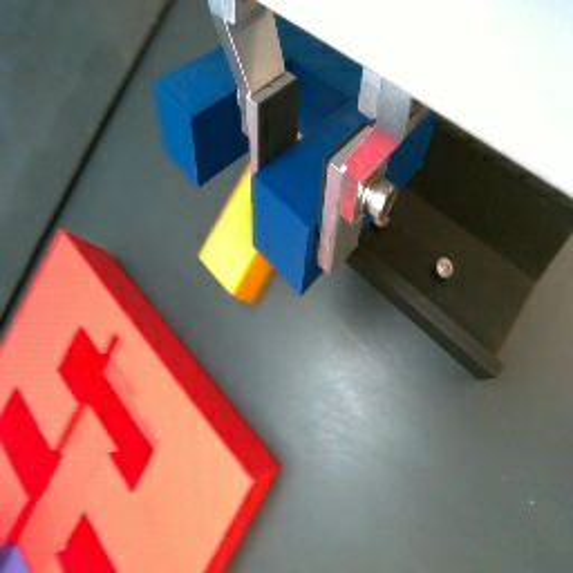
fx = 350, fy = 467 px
Please report the distance between the lens and the spot at pixel [260, 312].
a: 48.1 cm b: 28.4 cm
Answer:
b
From where this photo was taken, how far away is the spot at pixel [359, 444]?
a: 13.5 cm b: 43.8 cm c: 78.7 cm d: 24.3 cm
Answer:
d
Tell me the distance from the camera to the spot at pixel [229, 345].
a: 61.2 cm b: 28.8 cm
Answer:
b
For this image, determine the depth of the spot at pixel [57, 332].
a: 56.3 cm b: 28.3 cm
Answer:
b
Give me the depth of the spot at pixel [117, 437].
a: 9.5 cm b: 16.0 cm c: 26.9 cm
Answer:
c
How far is the spot at pixel [359, 444] from the spot at pixel [117, 437]?
a: 58.4 cm b: 32.7 cm c: 18.3 cm d: 104.5 cm
Answer:
c
